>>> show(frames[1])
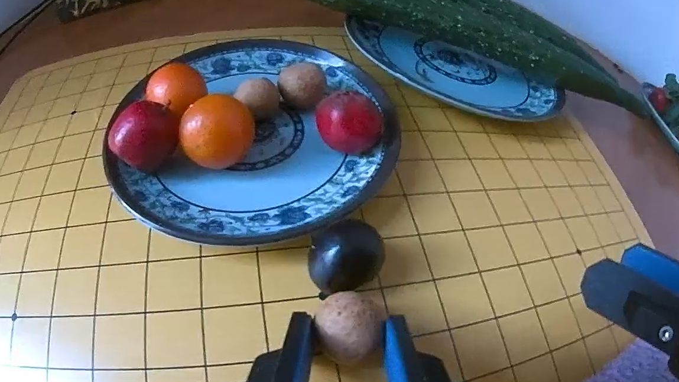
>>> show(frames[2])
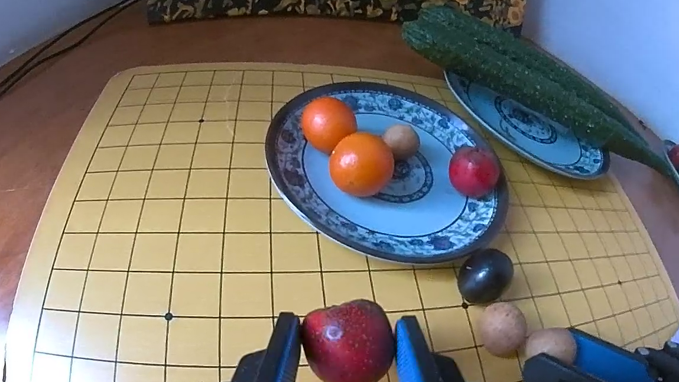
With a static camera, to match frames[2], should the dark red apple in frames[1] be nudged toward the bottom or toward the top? toward the bottom
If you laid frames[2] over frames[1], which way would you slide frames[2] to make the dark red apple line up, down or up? up
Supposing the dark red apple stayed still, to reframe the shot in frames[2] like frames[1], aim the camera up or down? down
